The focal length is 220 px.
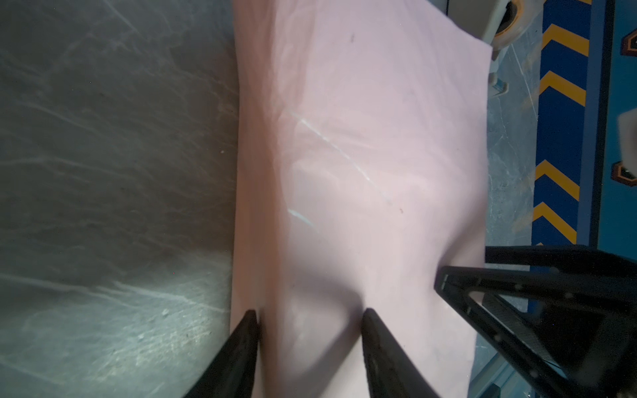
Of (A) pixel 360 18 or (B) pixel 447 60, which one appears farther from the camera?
(B) pixel 447 60

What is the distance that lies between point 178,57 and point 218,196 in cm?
7.3

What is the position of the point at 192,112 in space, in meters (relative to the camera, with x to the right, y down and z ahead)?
(-0.065, -0.043, 0.124)

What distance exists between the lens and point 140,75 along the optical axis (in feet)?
0.363

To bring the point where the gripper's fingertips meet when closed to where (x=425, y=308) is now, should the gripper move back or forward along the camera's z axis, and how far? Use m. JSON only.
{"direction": "forward", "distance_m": 0.024}

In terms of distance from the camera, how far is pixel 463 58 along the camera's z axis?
0.115 metres

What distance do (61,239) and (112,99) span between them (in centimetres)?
6.4

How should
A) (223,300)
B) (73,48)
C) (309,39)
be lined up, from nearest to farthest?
(309,39) → (73,48) → (223,300)

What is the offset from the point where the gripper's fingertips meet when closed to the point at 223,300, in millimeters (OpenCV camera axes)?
(-53, 10, 44)

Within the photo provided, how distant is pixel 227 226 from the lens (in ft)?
0.448

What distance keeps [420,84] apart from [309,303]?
0.309 feet

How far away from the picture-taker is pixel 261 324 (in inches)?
3.40

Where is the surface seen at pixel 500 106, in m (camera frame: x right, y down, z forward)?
(0.286, -0.125, 0.335)

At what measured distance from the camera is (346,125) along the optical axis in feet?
0.247

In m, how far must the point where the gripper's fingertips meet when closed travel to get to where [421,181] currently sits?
0.076

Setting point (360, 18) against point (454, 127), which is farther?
point (454, 127)

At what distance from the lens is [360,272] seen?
89 mm

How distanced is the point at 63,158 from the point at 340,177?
0.401ft

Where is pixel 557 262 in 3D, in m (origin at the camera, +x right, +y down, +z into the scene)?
(0.147, 0.037, 0.132)

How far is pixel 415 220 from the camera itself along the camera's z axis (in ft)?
0.337

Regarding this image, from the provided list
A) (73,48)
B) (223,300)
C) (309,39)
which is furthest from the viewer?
(223,300)

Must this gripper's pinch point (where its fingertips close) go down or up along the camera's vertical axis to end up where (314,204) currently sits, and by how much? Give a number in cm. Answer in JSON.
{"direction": "up", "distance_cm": 4.8}

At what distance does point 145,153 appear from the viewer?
0.114 metres

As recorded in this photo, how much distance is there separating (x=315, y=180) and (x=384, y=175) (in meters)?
0.031

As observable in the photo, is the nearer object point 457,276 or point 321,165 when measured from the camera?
point 321,165

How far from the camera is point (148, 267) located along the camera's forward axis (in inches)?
4.61

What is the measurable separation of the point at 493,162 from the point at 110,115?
432mm
